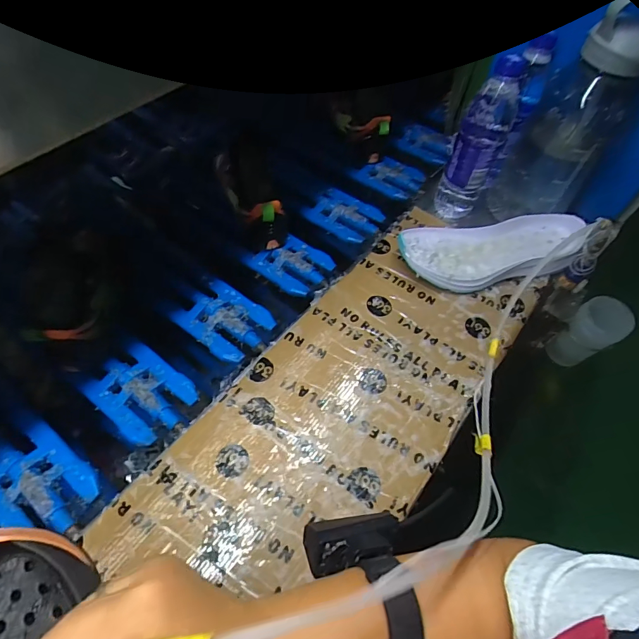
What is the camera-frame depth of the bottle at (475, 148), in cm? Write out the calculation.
Edge pixels: (519, 54), (442, 218)
Actual size parallel to the image plane: about 25.2 cm
Size in the image = sqrt((519 - 442)^2 + (218 - 54)^2) = 181 px
Focal length: about 410 px
Depth = focal length * actual size / size in the image = 410 * 25.2 / 181 = 57.1 cm
